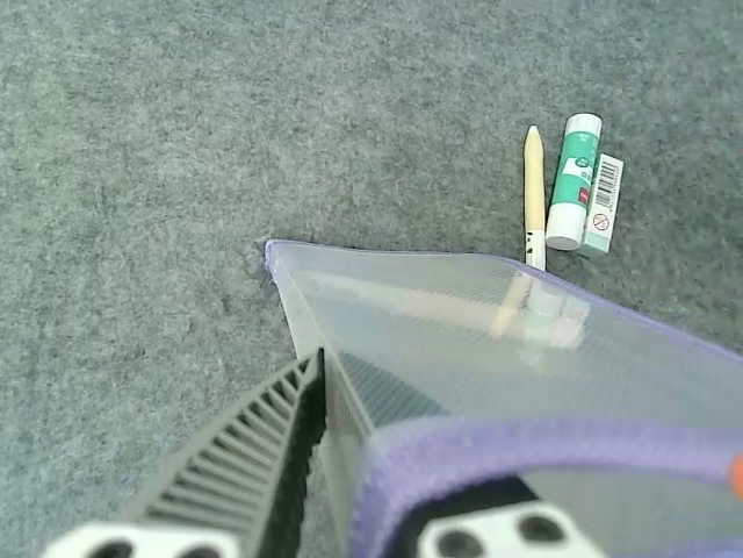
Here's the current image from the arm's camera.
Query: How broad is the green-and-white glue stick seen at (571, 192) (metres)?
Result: I'd estimate 0.02 m.
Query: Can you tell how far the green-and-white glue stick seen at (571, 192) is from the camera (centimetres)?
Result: About 30 cm.
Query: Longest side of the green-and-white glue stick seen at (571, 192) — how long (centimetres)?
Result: Best guess, 9 cm.
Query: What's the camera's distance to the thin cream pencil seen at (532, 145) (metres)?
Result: About 0.32 m from the camera.
